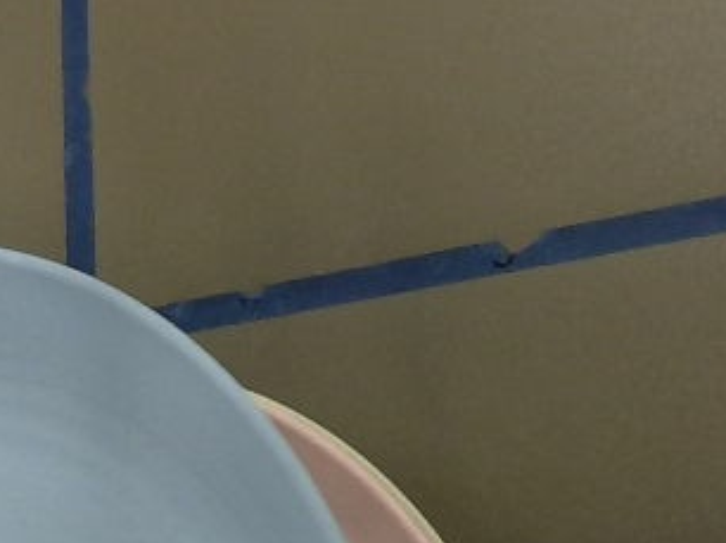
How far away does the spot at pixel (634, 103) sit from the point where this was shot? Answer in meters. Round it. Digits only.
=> 0.30
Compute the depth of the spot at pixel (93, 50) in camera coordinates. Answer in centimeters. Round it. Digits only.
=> 36
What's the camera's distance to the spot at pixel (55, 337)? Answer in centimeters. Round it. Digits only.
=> 20
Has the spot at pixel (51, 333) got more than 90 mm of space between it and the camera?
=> yes
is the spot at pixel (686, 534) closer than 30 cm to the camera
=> yes
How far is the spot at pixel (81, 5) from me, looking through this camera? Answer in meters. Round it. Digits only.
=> 0.37
